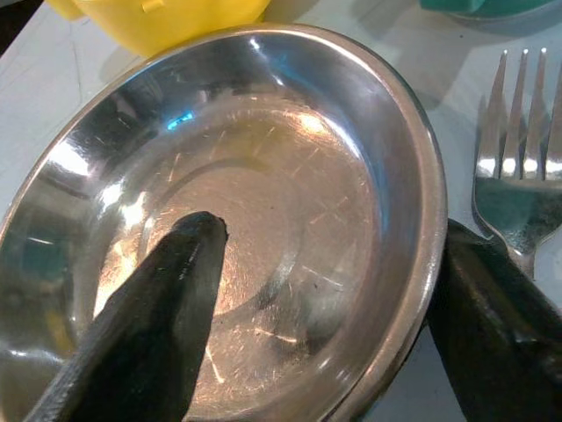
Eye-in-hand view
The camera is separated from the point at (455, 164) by 115 millimeters.
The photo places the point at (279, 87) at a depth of 149 millimeters.
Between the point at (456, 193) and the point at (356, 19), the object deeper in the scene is the point at (356, 19).
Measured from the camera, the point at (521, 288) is 63 millimeters away.
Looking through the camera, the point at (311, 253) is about 125 millimeters away.
